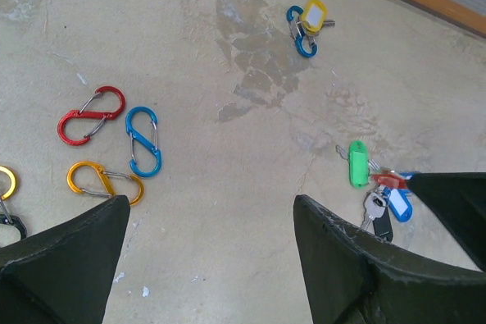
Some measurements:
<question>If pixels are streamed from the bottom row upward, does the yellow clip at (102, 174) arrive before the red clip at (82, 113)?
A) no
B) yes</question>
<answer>B) yes</answer>
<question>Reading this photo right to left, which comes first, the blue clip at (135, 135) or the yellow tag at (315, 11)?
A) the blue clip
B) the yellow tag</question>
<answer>B) the yellow tag</answer>
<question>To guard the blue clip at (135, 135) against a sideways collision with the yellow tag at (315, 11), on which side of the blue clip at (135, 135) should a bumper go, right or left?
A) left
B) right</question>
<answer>B) right</answer>
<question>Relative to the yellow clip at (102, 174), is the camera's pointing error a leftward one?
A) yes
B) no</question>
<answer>B) no</answer>
